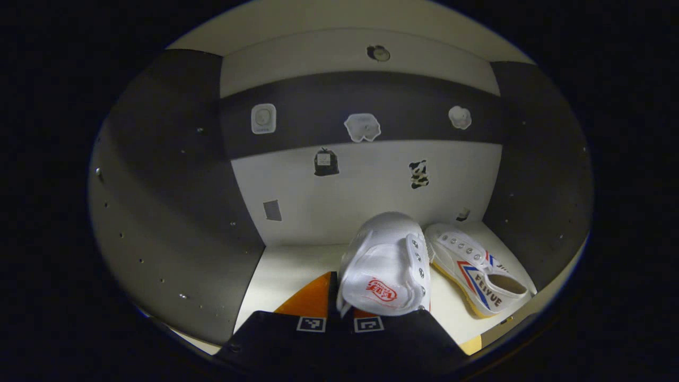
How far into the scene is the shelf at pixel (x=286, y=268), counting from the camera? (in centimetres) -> It's roughly 25.3 cm from the lens.
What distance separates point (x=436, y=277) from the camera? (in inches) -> Point (x=436, y=277) sits about 7.9 in away.
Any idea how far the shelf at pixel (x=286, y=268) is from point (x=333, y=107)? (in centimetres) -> Just about 28.7 cm.
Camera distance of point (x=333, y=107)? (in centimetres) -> Maybe 18.3 cm.
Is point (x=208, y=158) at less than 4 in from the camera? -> no
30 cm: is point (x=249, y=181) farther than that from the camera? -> no
